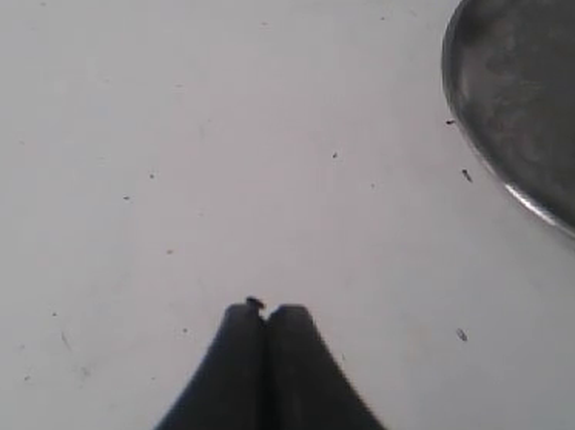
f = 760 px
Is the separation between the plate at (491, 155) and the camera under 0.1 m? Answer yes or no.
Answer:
No
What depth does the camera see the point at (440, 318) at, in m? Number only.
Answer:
0.264
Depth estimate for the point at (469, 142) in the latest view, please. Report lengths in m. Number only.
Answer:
0.305
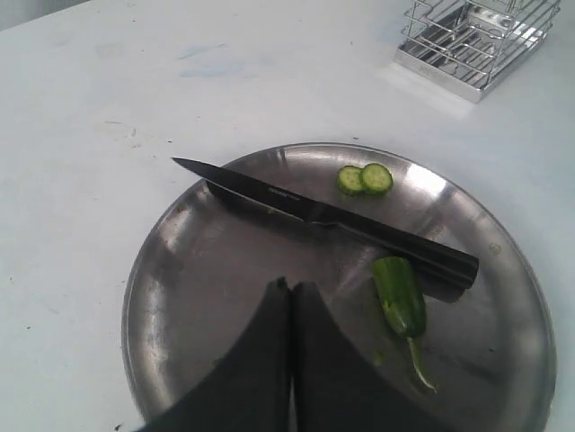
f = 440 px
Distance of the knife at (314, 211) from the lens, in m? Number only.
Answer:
0.318
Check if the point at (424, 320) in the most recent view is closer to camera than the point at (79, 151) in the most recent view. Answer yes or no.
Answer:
Yes
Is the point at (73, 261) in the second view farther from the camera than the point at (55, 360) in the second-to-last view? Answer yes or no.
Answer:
Yes
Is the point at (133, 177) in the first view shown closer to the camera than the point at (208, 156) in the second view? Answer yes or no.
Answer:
Yes
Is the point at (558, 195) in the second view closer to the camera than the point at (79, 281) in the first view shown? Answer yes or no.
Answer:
No
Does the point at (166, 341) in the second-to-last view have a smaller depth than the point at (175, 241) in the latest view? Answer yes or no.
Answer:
Yes
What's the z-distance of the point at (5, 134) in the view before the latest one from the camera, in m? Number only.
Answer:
0.346
